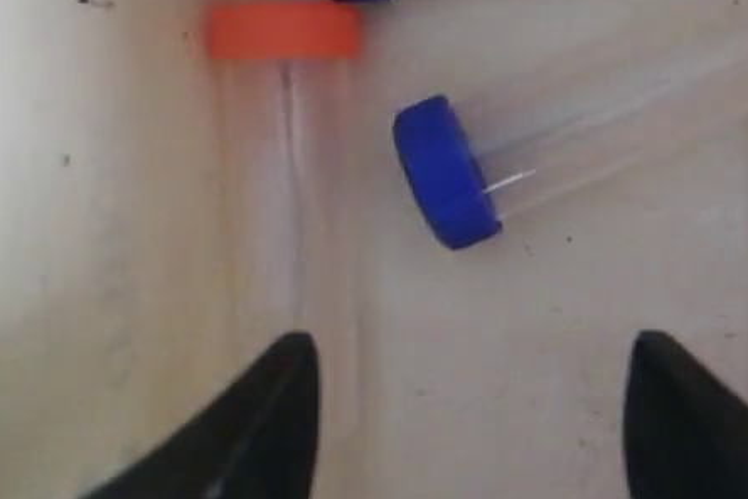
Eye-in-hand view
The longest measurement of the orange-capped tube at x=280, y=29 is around 36 mm.
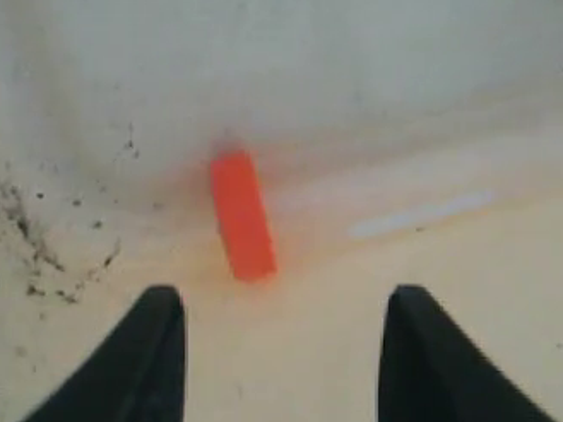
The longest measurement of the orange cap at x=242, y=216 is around 38 mm.
